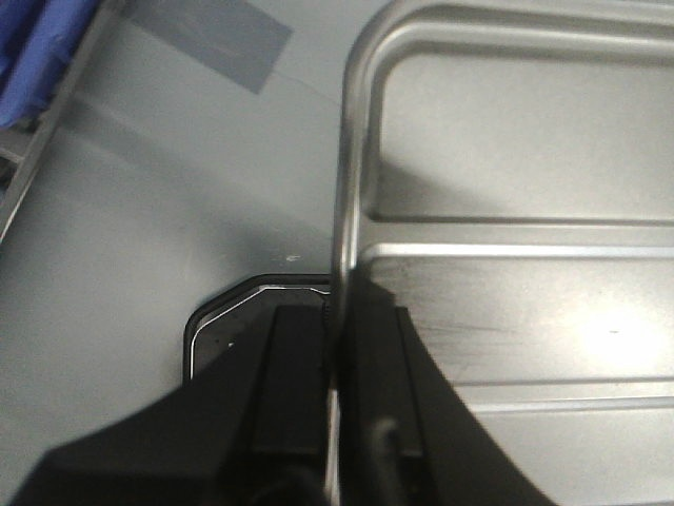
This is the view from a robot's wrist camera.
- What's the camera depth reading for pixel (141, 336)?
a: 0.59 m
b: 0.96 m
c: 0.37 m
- b
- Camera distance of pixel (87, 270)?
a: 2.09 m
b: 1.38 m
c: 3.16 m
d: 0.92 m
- d
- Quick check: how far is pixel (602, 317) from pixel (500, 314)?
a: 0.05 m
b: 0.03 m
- b
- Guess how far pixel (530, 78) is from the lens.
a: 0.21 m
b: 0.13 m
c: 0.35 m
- b
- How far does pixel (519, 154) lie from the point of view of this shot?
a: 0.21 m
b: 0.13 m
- b
